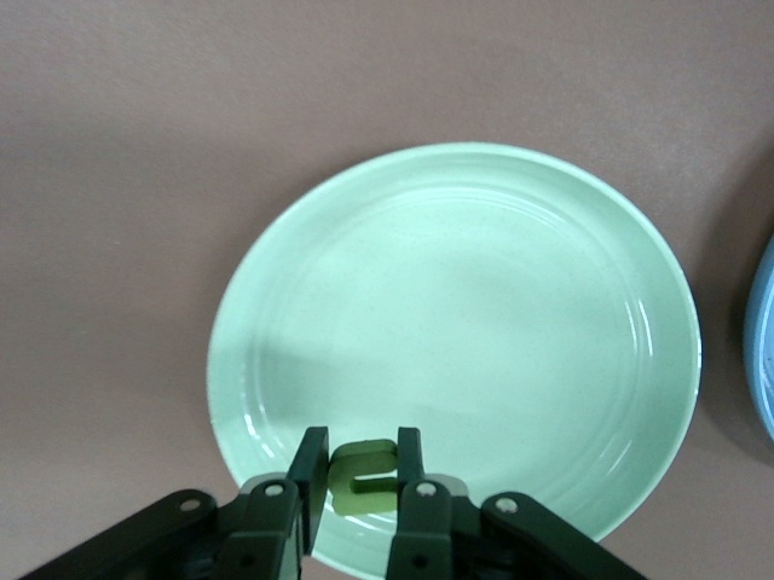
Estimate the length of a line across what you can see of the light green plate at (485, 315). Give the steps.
Actual size ≈ 18.8 cm
Edges: (226, 293), (700, 365)
Size in the image = √((700 − 226)² + (365 − 293)²) = 479 px
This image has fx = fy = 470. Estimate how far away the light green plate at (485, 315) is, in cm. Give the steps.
Distance = focal length × actual size / size in the image = 470 × 18.8 / 479 = 18.4 cm
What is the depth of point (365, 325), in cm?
20.3
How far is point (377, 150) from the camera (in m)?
0.187
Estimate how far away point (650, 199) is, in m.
0.196
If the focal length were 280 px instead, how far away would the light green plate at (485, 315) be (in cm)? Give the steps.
Distance = focal length × actual size / size in the image = 280 × 18.8 / 479 = 11.0 cm
